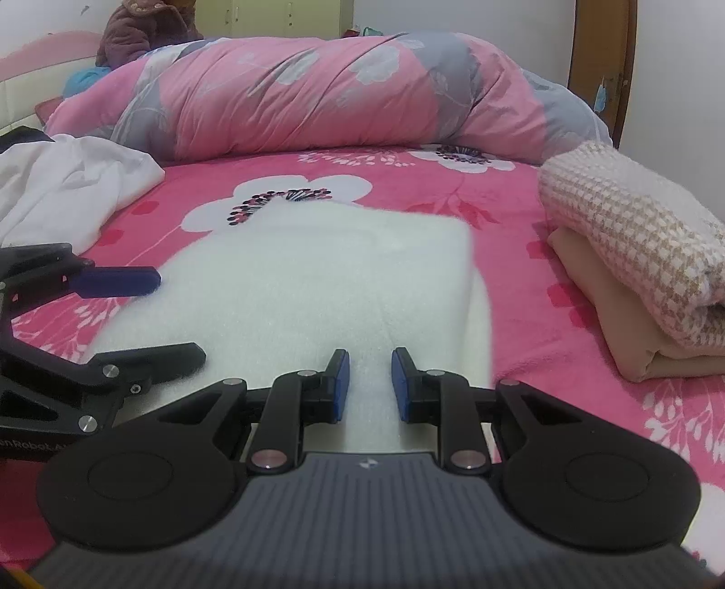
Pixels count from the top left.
How far from the camera would you say the spot at (294, 383) is in centimetres? Leave out the unit.

9.4

How much distance separates the camera from the spot at (349, 46) in centimetres? Leave out the unit.

57.0

If you measured straight from the spot at (294, 383) to the spot at (174, 416) with a ruler, what would you get in centimetres? Leave out the unit.

3.7

Looking at this photo, is the spot at (465, 136) farther from the camera than the spot at (347, 212)?

Yes.

What's the camera's distance to the spot at (520, 218) in centimetres? Leave out the unit.

44.0

Looking at this photo, is the spot at (390, 296) farther from the camera than the spot at (174, 416)?

Yes.

